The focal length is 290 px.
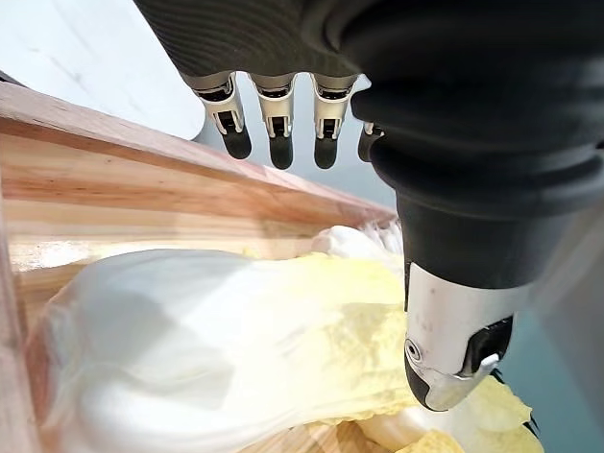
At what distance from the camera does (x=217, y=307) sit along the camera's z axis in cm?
12.5

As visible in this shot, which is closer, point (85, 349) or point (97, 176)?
point (85, 349)

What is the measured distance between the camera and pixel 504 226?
6.0 centimetres

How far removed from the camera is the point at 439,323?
0.09m

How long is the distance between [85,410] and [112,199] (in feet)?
0.35

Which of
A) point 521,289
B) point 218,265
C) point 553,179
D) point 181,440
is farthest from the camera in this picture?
point 218,265

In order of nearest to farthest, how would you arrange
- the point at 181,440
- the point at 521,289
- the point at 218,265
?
the point at 521,289 → the point at 181,440 → the point at 218,265

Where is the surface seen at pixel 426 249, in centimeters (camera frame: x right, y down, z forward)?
(3.2, 0.6, 7.4)

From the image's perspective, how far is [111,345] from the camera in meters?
0.10

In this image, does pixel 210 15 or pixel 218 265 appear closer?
pixel 210 15

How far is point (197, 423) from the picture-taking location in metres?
0.10

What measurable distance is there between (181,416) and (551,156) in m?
0.13

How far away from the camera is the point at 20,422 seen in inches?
3.01

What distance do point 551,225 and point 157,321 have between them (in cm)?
12.2

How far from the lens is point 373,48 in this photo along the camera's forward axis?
2.08 inches

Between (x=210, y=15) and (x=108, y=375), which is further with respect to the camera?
(x=108, y=375)

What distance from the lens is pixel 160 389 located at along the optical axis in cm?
10.1

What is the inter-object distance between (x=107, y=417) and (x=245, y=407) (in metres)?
0.05

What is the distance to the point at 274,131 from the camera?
16.7 centimetres

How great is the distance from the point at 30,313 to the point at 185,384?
0.07 meters

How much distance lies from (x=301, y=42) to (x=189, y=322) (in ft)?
0.34

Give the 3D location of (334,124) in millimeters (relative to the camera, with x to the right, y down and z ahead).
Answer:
(18, -56, 159)

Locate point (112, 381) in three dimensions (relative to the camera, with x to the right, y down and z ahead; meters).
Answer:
(-0.061, 0.051, 0.095)
